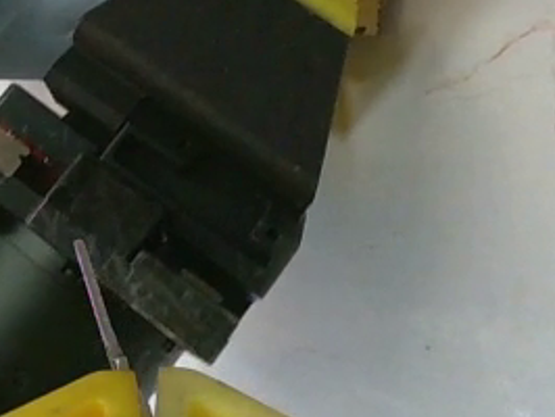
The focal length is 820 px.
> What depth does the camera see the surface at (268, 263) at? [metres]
0.162m
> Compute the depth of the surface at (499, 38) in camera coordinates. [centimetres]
18.6cm
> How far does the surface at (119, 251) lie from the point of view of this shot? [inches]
5.7in
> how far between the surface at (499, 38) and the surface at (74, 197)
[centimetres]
10.0cm
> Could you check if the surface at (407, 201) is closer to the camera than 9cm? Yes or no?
No
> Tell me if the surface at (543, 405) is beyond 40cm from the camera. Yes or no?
No
